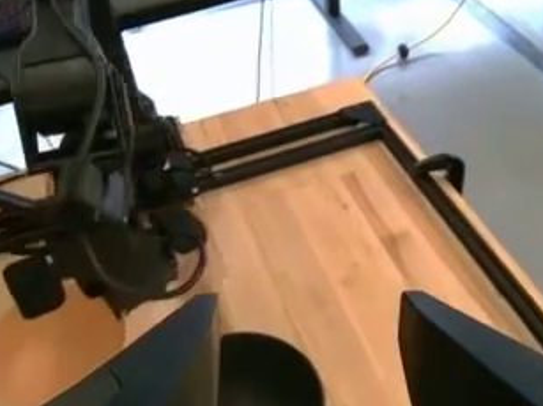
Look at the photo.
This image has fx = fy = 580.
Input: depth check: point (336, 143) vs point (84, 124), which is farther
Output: Point (336, 143).
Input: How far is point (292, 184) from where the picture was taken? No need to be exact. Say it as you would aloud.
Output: Thirty-five inches.
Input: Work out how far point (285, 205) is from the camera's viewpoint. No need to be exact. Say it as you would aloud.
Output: Thirty-four inches.
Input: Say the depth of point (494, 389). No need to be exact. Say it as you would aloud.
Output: Three inches.
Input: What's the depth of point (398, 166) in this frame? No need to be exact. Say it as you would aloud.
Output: Thirty-five inches.
